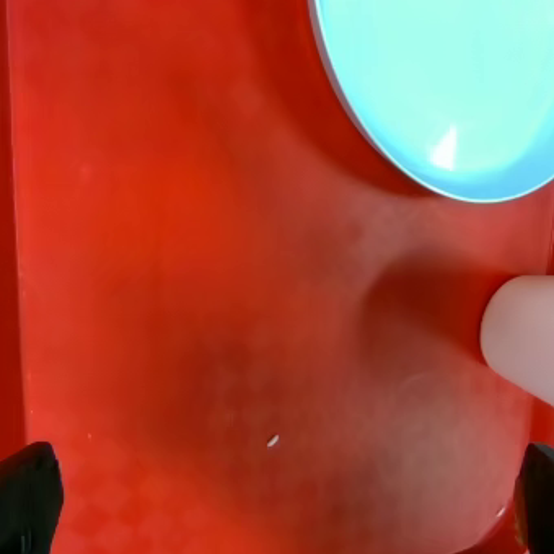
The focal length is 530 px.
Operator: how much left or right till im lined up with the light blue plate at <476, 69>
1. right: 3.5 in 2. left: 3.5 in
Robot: 1. right: 3.5 in
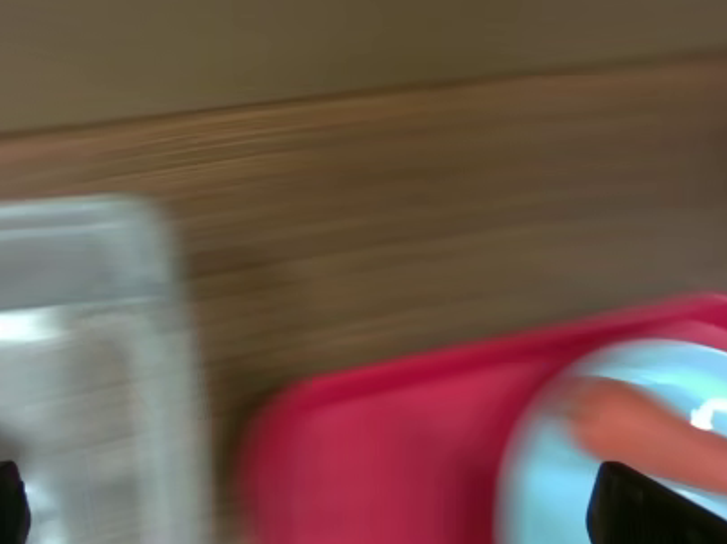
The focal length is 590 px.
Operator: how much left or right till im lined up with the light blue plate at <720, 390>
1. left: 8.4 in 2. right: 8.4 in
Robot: 2. right: 8.4 in
